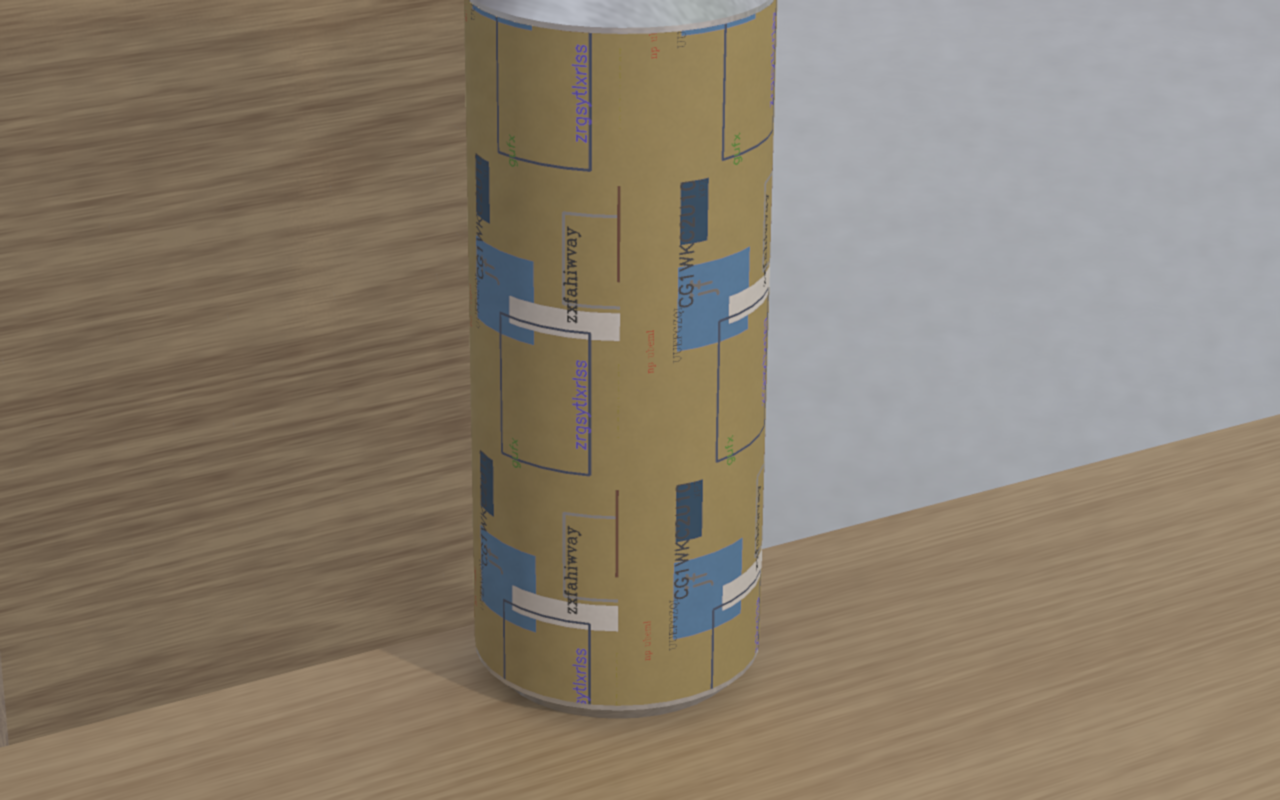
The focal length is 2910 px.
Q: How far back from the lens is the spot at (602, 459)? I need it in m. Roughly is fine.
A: It's roughly 0.5 meters from the lens.
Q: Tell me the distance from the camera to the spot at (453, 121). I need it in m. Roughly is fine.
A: 1.7 meters from the camera.
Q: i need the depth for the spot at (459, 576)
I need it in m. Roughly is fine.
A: Maybe 1.8 meters.
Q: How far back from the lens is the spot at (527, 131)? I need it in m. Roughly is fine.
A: Approximately 0.5 meters.
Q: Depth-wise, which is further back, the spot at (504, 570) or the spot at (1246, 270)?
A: The spot at (1246, 270) is farther.
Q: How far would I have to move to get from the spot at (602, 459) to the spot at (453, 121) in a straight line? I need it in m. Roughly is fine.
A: They're about 1.2 meters apart.
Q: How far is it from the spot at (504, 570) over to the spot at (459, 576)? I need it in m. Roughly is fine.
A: Roughly 1.3 meters.
